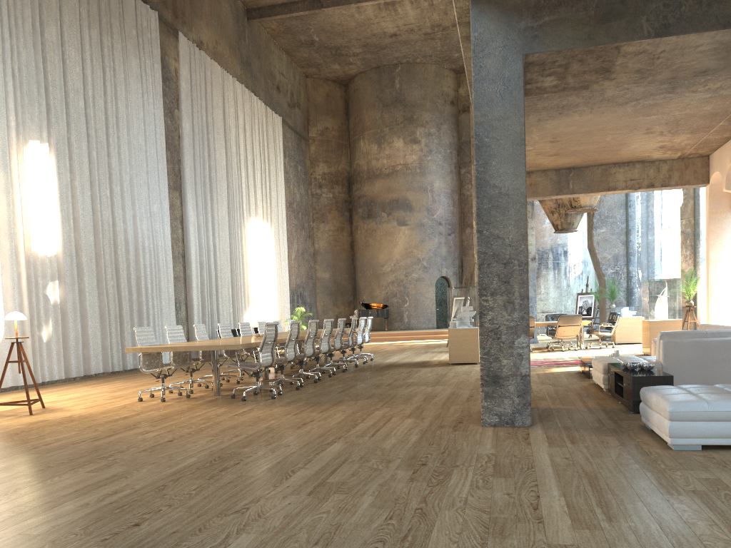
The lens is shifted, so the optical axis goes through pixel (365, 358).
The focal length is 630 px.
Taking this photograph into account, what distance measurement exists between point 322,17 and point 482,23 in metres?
19.0

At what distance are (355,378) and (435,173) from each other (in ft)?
60.9

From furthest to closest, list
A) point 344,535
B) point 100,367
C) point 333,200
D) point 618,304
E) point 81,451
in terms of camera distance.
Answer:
point 333,200 → point 618,304 → point 100,367 → point 81,451 → point 344,535

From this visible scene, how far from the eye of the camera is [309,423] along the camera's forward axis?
6.31 metres

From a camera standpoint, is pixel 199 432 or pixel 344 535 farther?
pixel 199 432

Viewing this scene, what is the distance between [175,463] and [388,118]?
80.9 ft

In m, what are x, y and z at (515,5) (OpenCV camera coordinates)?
(1.29, -3.06, 5.42)

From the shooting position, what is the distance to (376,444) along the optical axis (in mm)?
5139

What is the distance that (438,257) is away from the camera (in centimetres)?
2716

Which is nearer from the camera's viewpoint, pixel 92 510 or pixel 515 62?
pixel 92 510

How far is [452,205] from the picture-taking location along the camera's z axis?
27.5 metres

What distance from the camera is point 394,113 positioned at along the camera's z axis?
87.2ft

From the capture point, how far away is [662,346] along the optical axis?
7539 mm

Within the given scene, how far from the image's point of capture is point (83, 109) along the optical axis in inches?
496

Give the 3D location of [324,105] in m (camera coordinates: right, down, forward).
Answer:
(-1.82, -11.28, 27.89)

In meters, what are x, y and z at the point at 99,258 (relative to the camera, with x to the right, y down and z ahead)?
(-5.50, -2.07, 12.97)

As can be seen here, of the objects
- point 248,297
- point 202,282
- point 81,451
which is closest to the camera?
point 81,451

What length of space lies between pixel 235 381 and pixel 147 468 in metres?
6.37

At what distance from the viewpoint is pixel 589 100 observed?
854 cm

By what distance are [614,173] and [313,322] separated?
22.8ft

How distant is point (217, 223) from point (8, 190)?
315 inches

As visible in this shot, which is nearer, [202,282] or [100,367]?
[100,367]

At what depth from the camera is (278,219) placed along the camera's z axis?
23.2 m
